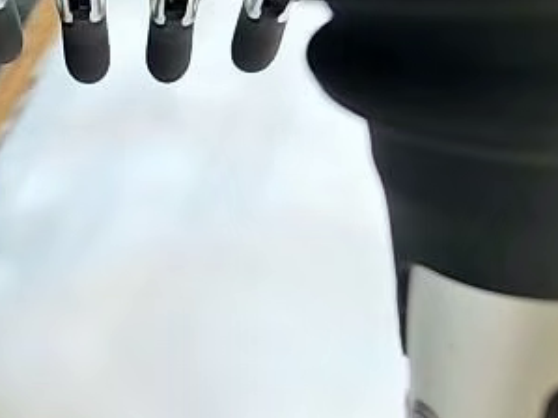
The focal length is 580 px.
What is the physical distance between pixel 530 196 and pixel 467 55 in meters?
0.016

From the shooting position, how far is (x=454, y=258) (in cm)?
7.2

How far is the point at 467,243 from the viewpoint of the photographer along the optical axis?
70 millimetres

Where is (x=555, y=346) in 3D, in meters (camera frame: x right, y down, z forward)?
(0.030, 0.015, 0.074)

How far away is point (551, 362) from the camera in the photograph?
0.075 m

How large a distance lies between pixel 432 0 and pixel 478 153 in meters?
0.016

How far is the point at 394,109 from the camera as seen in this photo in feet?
0.208

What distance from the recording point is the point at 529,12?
53 mm

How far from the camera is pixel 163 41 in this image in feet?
0.551

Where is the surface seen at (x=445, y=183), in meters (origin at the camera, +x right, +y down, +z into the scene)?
(0.017, -0.003, 0.067)

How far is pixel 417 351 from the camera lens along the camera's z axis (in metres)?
0.085

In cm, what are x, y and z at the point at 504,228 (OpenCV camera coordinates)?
(2.3, 0.2, 6.6)

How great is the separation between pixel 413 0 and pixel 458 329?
4.1 centimetres

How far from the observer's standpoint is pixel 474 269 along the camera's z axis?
0.233 feet

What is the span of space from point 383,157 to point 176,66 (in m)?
0.118

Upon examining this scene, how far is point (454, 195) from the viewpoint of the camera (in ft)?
0.220
